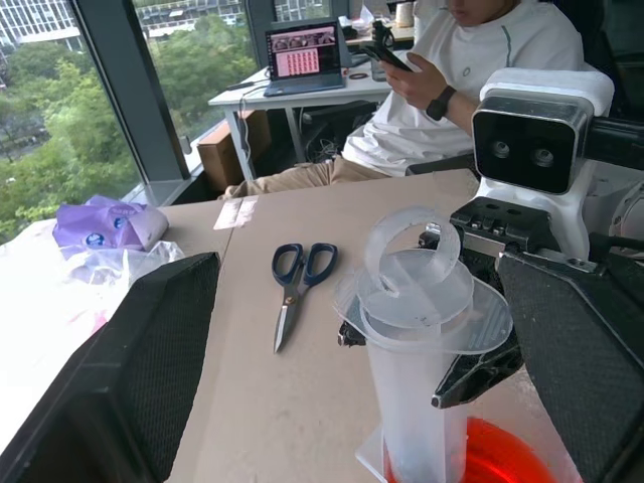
How far from the camera would you say the surface at 290,178 is (mm)? Approx. 1004 millimeters
Which sits closer to the camera, the surface at 134,42 or the surface at 586,128, in this frame? The surface at 586,128
How far away does the surface at 319,400 sit from the point where this was shot (mm)? Approx. 322 millimeters
Estimate the distance between the camera and the surface at 250,218. Answer in mm. Approx. 595 millimeters
Let me know the depth of the surface at 597,77. Answer in mm. Approx. 144 millimeters
Please give distance of the surface at 290,178 from the surface at 134,42. Answer in mm. Approx. 722 millimeters
Tell me the distance from the viewpoint to the surface at 530,234. Answer in mm. Approx. 156 millimeters
